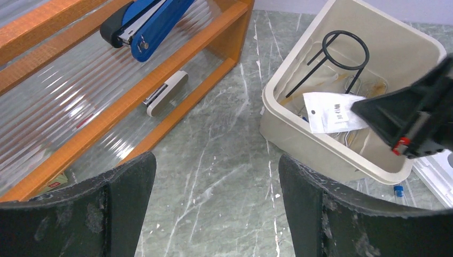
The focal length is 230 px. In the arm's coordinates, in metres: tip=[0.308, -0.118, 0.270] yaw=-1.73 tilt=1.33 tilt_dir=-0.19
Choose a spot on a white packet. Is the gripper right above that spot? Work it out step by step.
White packet: at (332, 119)
Going straight down, the gripper lands at: (200, 205)
Error right in the image ~ 0.162 m
Error up in the image ~ 0.095 m
Image right, in the arm's axes = (cos(yaw), sin(yaw)) = (cos(-1.73), sin(-1.73)) = (-0.159, -0.987)
Image up, in the arm's axes = (-sin(yaw), cos(yaw)) = (0.987, -0.159)
Move = error right * image right + error up * image up = 0.162 * (-0.159, -0.987) + 0.095 * (0.987, -0.159) = (0.068, -0.175) m
New position = tip + move = (0.308, -0.118) + (0.068, -0.175) = (0.376, -0.293) m
Length of the move = sqrt(0.068**2 + (-0.175)**2) = 0.188 m
Lined up (within 0.02 m)? 0.188 >= 0.02, so no
